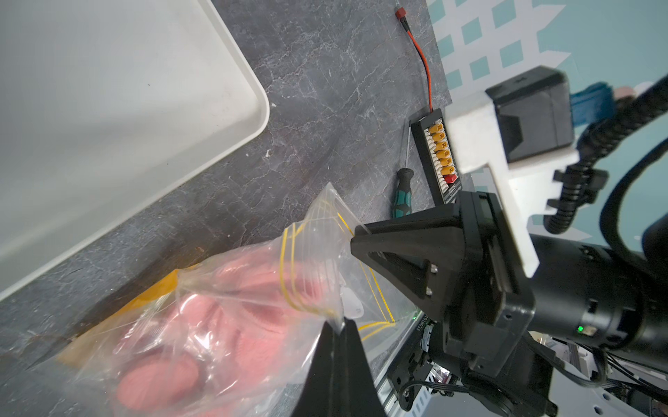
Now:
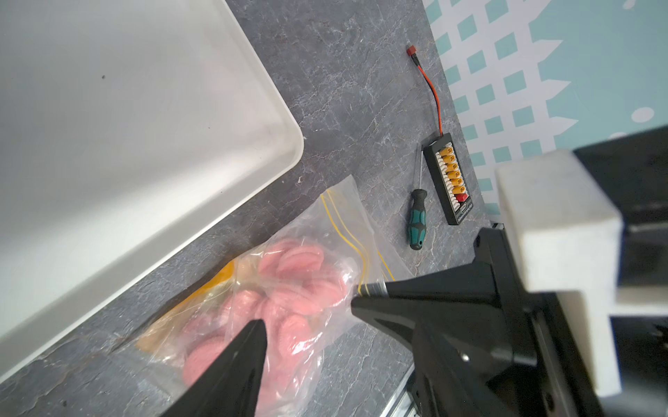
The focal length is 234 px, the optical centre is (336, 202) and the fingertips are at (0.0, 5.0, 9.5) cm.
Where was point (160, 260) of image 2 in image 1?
[89, 236]
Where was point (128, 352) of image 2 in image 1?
[45, 370]
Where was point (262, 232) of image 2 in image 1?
[221, 212]
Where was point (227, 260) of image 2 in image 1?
[178, 245]
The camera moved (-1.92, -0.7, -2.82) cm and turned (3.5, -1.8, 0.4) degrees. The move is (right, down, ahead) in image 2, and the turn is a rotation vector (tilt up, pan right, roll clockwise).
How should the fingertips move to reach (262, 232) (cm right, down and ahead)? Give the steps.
Same point in image 1: (221, 212)
Lens distortion: small
Corrected for the turn = (221, 212) rotated by (-3.5, 1.8, -0.4) degrees = (230, 227)
Shift in x = 230 - 262 = -32 px
Pixels from centre = 230 - 336 = -106 px
Depth = (focal length · move right - pixels from centre · move ahead) / shift = (234 · (-1.92) - (-106) · (-2.82)) / (-32) = (-449.28 - 298.92) / (-32) = -748.2 / (-32) = 23.4 cm
Right of the camera ≈ -7.5 cm
Down from the camera ≈ 2.8 cm
Offset = (right, down, depth) - fingertips = (-7.5, 2.8, 23.4) - (0.0, 5.0, 9.5) = (-7.5, -2.2, 13.9) cm
Between the fingers? no
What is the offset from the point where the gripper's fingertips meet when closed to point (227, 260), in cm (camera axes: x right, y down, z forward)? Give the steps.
Same point in image 1: (178, 245)
Lens distortion: small
Corrected for the turn = (178, 245) rotated by (-3.5, 1.8, -0.4) degrees = (187, 260)
Shift in x = 187 - 227 = -40 px
Pixels from centre = 187 - 336 = -149 px
Depth = (focal length · move right - pixels from centre · move ahead) / shift = (234 · (-1.92) - (-149) · (-2.82)) / (-40) = (-449.28 - 420.18) / (-40) = -869.46 / (-40) = 21.7 cm
Right of the camera ≈ -10.2 cm
Down from the camera ≈ 5.1 cm
Offset = (right, down, depth) - fingertips = (-10.2, 5.1, 21.7) - (0.0, 5.0, 9.5) = (-10.2, 0.1, 12.2) cm
Between the fingers? no
